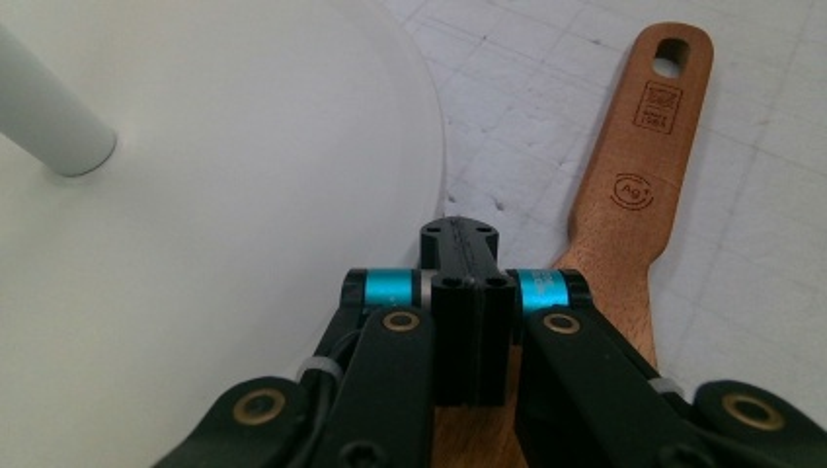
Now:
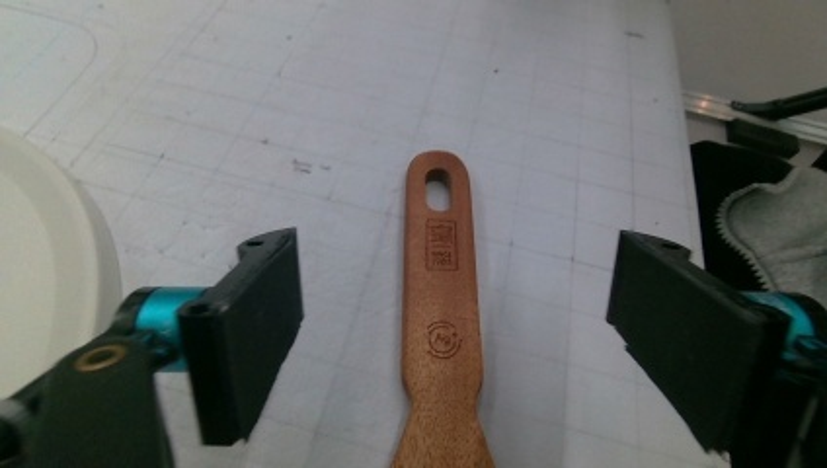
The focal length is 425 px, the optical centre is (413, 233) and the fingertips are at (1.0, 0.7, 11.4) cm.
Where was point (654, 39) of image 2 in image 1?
out of view
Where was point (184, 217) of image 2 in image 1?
[509, 102]
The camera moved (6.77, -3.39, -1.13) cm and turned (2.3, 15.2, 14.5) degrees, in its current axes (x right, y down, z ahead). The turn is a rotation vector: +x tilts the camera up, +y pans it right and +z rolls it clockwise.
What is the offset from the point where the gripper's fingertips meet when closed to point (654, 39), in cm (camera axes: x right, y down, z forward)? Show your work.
Match in image 1: out of view, so can't triangulate
Estimated depth: about 23.3 cm
Right of the camera: about 13.3 cm
Down from the camera: about -10.8 cm
Offset = (right, down, depth) - fingertips = (13.3, -10.8, 23.3) - (1.0, 0.7, 11.4) = (12.3, -11.5, 11.9) cm
Between the fingers? no
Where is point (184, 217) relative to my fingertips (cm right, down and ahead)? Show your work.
Match in image 1: (509, 102)
Lens distortion: small
With the camera's turn undone = (509, 102) rotated by (-2.3, -15.2, -14.5) degrees = (363, 117)
Shift in x = 363 - 184 = 179 px
Pixels from centre = 363 - 413 = -50 px
Depth = (focal length * move right - pixels from centre * move ahead) / shift = (425 * 6.77 - (-50) * (-1.13)) / 179 = (2877.25 - 56.5) / 179 = 2820.75 / 179 = 15.8 cm
Right of the camera = (x - centre x) * depth / focal length = (184 - 413) * 15.8 / 425 = -8.5 cm
Down from the camera = (y - centre y) * depth / focal length = (217 - 233) * 15.8 / 425 = -0.6 cm
Offset = (right, down, depth) - fingertips = (-8.5, -0.6, 15.8) - (1.0, 0.7, 11.4) = (-9.5, -1.3, 4.4) cm
Between the fingers? no
